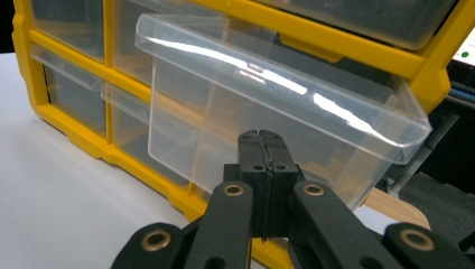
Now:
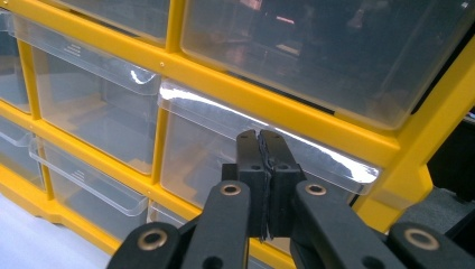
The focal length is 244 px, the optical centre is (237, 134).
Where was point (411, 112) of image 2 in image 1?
[433, 34]
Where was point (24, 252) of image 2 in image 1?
[90, 183]
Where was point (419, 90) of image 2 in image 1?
[443, 9]
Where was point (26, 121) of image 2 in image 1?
[99, 69]
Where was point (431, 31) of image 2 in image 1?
out of view
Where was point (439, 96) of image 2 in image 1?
[460, 10]
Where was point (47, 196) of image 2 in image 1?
[107, 141]
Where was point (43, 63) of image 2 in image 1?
[121, 16]
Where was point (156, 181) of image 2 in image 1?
[208, 114]
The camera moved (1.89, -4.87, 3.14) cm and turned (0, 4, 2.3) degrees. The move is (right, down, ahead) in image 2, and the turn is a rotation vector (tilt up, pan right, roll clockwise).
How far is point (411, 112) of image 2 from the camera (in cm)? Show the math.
Match in image 1: (433, 34)
Lens distortion: small
Without the rotation = (433, 34) rotated by (0, -4, -2.3) degrees = (403, 32)
Disparity in y = 32 - 112 = -80 px
Pixels from centre = 32 - 134 = -102 px
Depth = (focal length * move down - pixels from centre * move ahead) / disparity = (244 * (-4.87) - (-102) * 3.14) / (-80) = (-1188.28 - (-320.28)) / (-80) = -868 / (-80) = 10.8 cm
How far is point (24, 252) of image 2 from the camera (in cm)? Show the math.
Match in image 1: (90, 183)
Lens distortion: small
Without the rotation = (90, 183) rotated by (0, -4, -2.3) degrees = (68, 192)
Disparity in y = 192 - 252 = -60 px
Pixels from centre = 192 - 134 = 58 px
Depth = (focal length * move down - pixels from centre * move ahead) / disparity = (244 * (-4.87) - 58 * 3.14) / (-60) = (-1188.28 - 182.12) / (-60) = -1370.4 / (-60) = 22.8 cm
